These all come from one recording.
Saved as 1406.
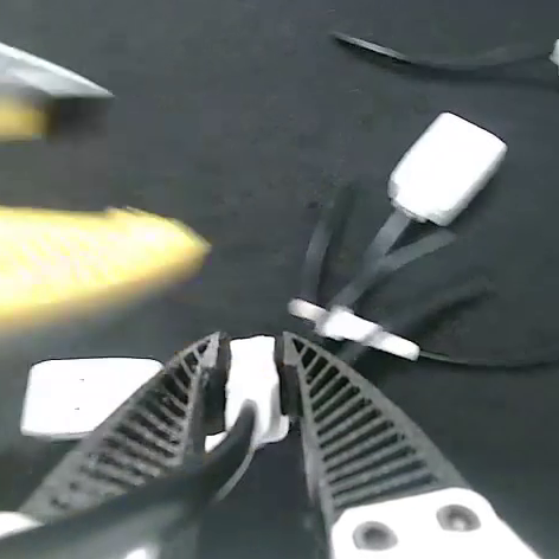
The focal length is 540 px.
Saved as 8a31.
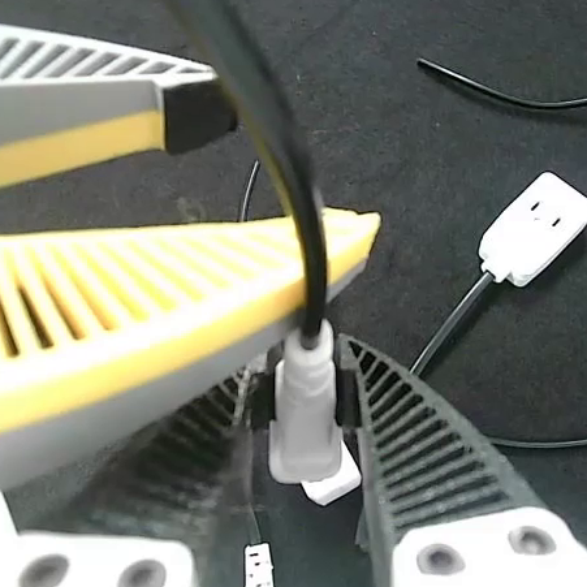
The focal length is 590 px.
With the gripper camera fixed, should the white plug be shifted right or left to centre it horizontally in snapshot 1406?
left
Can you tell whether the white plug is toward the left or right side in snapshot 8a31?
right
